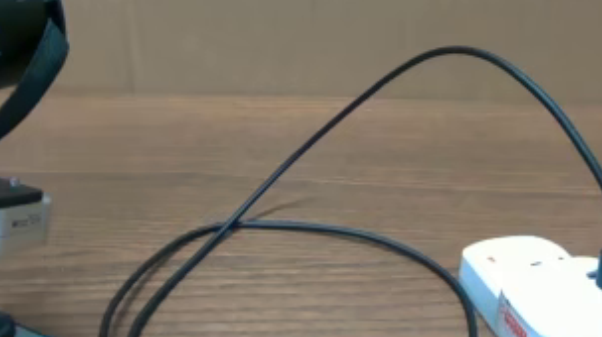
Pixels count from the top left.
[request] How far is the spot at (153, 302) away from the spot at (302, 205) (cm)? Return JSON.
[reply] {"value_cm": 13.6}
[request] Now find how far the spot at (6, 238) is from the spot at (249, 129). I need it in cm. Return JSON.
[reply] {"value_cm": 30.8}
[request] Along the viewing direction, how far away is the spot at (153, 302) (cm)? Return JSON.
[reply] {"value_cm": 36.9}
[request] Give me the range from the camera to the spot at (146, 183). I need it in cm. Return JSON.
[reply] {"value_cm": 48.6}
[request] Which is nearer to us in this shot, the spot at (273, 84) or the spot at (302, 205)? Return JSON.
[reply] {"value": "spot at (302, 205)"}
